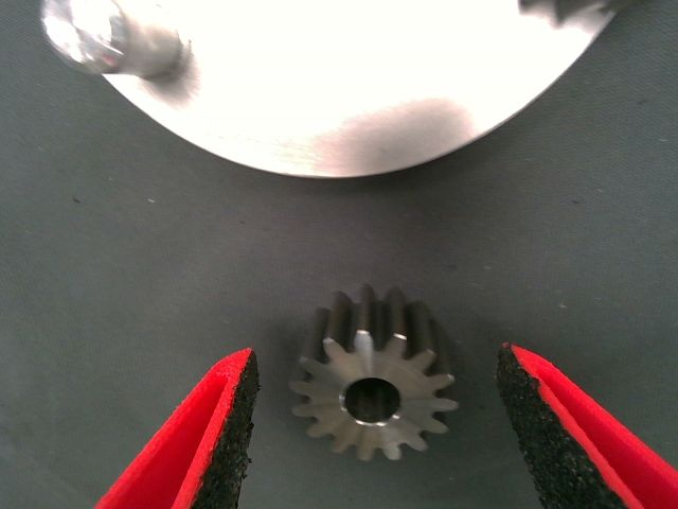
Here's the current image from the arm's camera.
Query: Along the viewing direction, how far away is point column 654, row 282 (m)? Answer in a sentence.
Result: That's 0.110 meters.
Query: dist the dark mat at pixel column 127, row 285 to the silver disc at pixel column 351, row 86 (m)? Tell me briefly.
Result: Around 0.089 meters, point to point.
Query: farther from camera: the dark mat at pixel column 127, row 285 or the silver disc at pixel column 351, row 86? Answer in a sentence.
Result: I'd go with the dark mat.
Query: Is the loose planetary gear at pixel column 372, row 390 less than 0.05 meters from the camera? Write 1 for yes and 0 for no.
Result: 0
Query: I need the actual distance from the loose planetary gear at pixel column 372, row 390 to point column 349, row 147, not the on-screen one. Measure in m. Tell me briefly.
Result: Roughly 0.063 meters.
